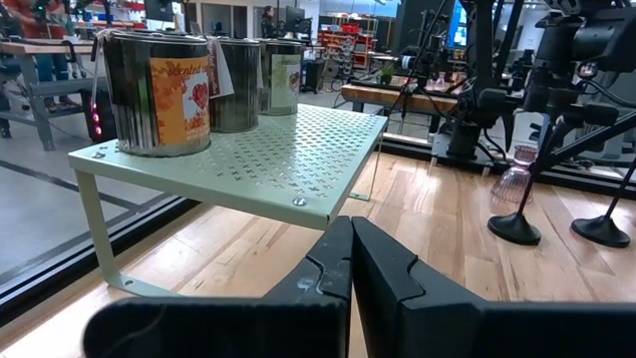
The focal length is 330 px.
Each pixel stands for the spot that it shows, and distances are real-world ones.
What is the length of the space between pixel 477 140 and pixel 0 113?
3.765 metres

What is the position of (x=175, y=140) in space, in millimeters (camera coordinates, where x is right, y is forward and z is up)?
(-115, 263, 31)

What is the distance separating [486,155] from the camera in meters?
0.711

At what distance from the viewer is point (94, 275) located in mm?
339

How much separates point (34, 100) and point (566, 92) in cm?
340.0

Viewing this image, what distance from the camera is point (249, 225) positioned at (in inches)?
17.28

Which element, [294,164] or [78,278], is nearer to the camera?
[294,164]

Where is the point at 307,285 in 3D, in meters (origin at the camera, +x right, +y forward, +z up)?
(-0.002, 0.063, -0.021)

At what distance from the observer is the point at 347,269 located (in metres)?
0.070

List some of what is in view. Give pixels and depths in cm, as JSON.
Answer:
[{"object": "green rack", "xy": [265, 157], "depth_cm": 28.4}]

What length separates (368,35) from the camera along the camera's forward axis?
3.677 metres

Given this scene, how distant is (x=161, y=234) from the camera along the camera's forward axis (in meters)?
0.409

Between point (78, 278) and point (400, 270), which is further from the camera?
point (78, 278)

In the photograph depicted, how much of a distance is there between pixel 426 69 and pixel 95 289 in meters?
1.615

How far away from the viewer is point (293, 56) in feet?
1.406

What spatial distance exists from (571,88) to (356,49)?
11.921ft

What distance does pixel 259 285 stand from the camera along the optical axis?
13.26 inches

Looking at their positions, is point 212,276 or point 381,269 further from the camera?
point 212,276
